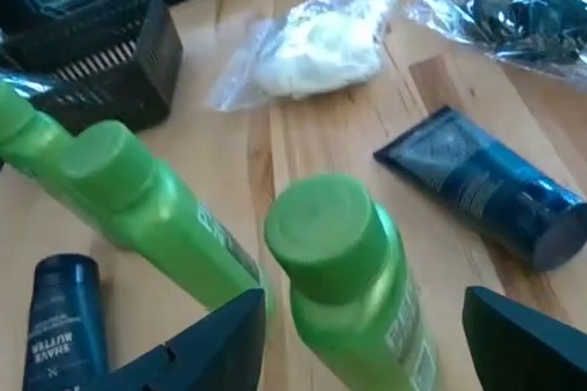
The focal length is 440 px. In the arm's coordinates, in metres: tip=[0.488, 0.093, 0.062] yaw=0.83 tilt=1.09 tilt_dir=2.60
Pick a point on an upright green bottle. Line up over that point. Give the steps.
Upright green bottle: at (356, 302)
Where the gripper would land: (373, 302)
Offset right in the picture ≈ 0.002 m
Offset up in the picture ≈ -0.011 m
Picture right, in the arm's axes = (cos(yaw), sin(yaw)) = (cos(0.83), sin(0.83)) = (0.675, 0.738)
Picture up, in the arm's axes = (-sin(yaw), cos(yaw)) = (-0.738, 0.675)
Move = offset right × picture right + offset up × picture up = 0.002 × (0.675, 0.738) + (-0.011) × (-0.738, 0.675) = (0.009, -0.006) m
Goal = tip + move = (0.488, 0.093) + (0.009, -0.006) = (0.497, 0.087) m
Distance to move = √(0.009² + (-0.006)²) = 0.011 m
Lined up before moving (within 0.02 m)? 0.011 < 0.02, so yes
